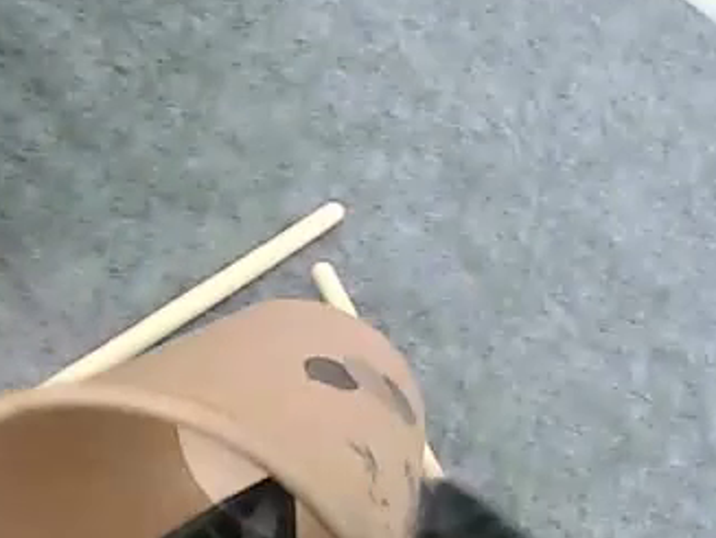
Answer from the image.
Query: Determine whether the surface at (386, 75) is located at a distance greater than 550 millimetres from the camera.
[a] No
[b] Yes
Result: [a]
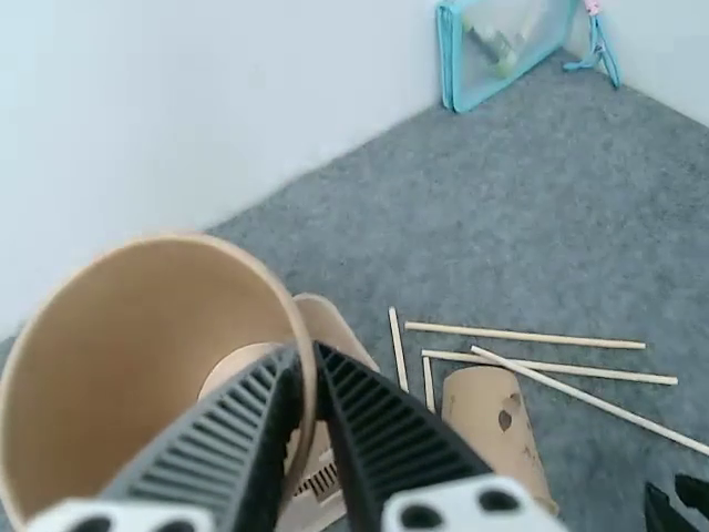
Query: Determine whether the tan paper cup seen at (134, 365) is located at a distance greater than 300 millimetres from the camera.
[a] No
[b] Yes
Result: [a]
